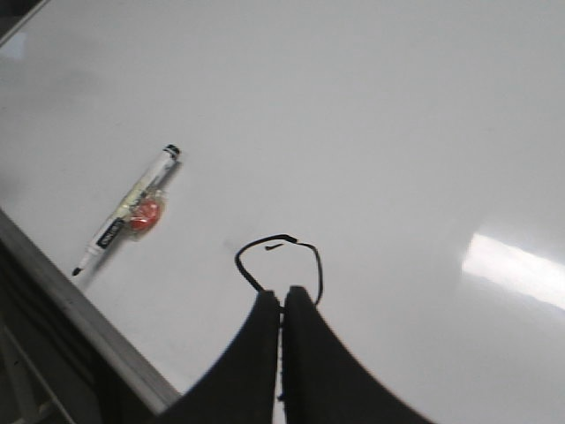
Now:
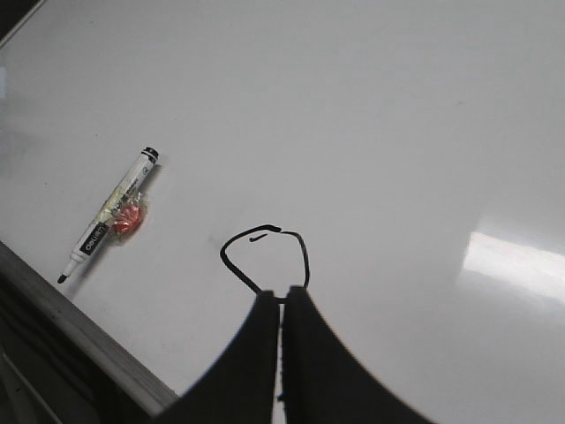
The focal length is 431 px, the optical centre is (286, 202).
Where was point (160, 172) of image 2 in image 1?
[180, 170]
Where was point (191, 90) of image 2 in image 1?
[215, 89]
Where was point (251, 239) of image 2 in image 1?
[266, 248]
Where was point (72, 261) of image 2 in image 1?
[88, 255]
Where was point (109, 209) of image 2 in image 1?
[128, 205]
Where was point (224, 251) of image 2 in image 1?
[239, 257]
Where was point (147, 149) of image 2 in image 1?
[170, 147]
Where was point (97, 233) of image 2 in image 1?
[114, 228]
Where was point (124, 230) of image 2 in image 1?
[140, 226]
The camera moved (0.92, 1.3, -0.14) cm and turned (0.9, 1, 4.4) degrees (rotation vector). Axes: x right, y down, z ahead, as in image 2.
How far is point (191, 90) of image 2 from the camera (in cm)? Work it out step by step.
Match in image 1: (215, 89)
Lens distortion: small
Corrected for the turn = (215, 89) rotated by (-0.9, -1, -4.4) degrees = (199, 102)
Parallax in y = 102 - 90 = 12 px
Pixels from centre = 102 - 202 = -100 px
Depth = (focal length * move down - pixels from centre * move ahead) / parallax = (431 * 1.3 - (-100) * (-0.14)) / 12 = (560.3 - 14) / 12 = 546.3 / 12 = 45.5 cm
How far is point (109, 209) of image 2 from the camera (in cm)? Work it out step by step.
Match in image 1: (128, 205)
Lens distortion: small
Corrected for the turn = (128, 205) rotated by (-0.9, -1, -4.4) degrees = (120, 224)
Parallax in y = 224 - 209 = 15 px
Pixels from centre = 224 - 202 = 22 px
Depth = (focal length * move down - pixels from centre * move ahead) / parallax = (431 * 1.3 - 22 * (-0.14)) / 15 = (560.3 - (-3.08)) / 15 = 563.38 / 15 = 37.6 cm
